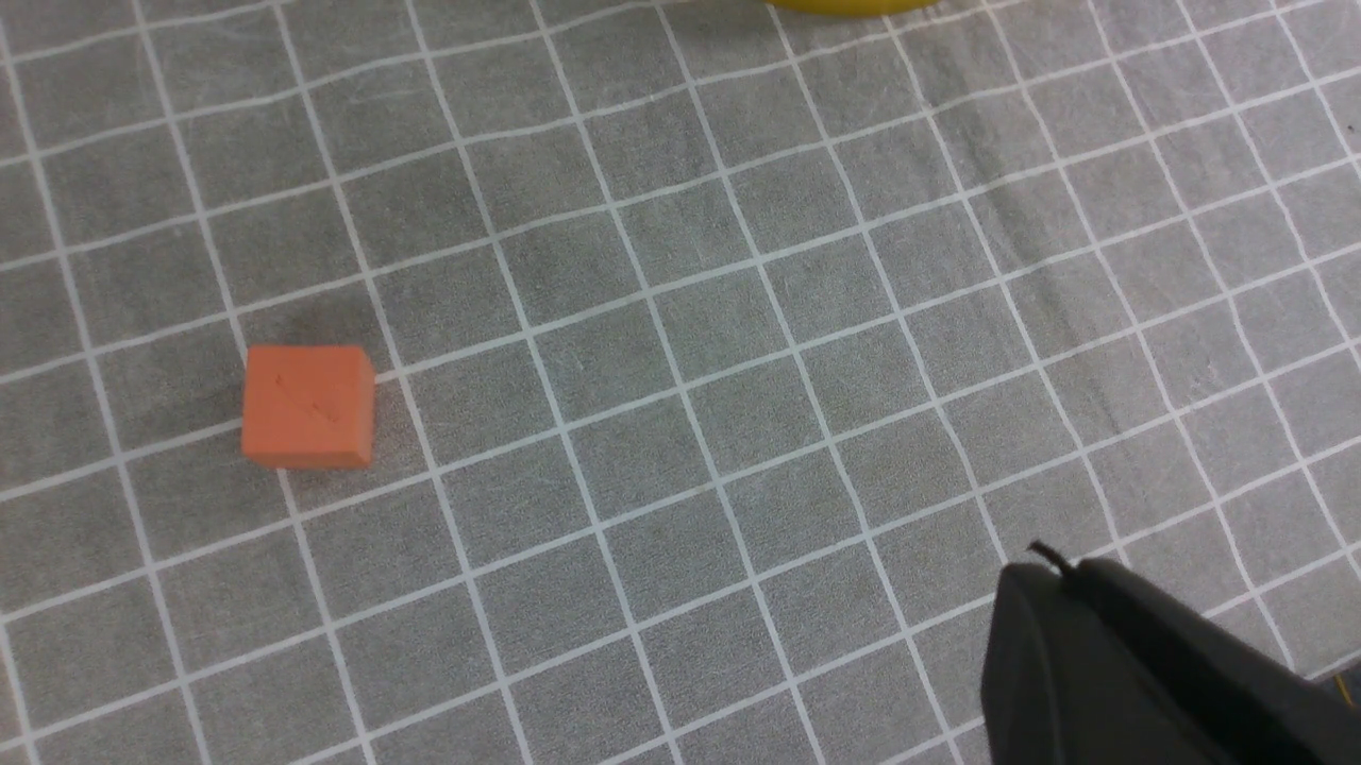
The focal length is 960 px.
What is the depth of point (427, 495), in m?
0.344
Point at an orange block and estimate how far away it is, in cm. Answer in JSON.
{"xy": [309, 407], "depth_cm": 31.0}
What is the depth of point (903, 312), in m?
0.398
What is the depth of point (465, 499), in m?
0.346
